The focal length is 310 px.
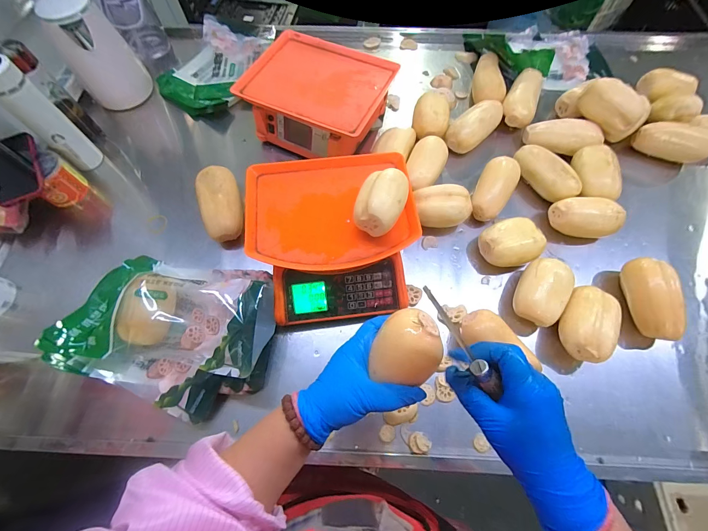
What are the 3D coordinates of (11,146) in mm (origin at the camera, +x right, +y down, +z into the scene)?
(-748, -259, 672)

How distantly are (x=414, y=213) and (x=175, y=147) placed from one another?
86.1cm

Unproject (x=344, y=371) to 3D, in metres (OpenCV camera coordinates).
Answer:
(-0.010, 0.114, 0.330)

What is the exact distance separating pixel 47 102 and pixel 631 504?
74.59 inches

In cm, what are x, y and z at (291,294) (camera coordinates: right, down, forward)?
(-10.7, 5.0, 52.6)

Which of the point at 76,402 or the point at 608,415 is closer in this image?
the point at 608,415

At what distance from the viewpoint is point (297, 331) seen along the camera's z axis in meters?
0.561

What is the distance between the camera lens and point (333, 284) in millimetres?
532

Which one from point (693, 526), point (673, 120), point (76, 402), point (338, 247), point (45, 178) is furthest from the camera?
point (693, 526)

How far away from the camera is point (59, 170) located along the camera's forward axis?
0.620 m

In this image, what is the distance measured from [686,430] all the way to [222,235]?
86.1cm

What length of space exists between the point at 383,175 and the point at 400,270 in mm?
159

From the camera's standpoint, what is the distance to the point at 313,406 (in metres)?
0.311

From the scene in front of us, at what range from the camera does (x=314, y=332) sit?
0.559 meters

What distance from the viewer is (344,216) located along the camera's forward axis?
525 mm

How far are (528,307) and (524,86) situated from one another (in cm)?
52.9

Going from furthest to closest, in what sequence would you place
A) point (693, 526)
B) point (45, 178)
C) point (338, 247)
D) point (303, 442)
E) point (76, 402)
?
point (693, 526) > point (76, 402) > point (45, 178) > point (338, 247) > point (303, 442)

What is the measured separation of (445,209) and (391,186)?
0.170 m

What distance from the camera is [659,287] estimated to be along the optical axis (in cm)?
51.5

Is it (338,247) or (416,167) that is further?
(416,167)

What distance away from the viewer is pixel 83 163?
0.686m

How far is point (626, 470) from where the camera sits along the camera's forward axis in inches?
18.20

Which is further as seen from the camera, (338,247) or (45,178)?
(45,178)
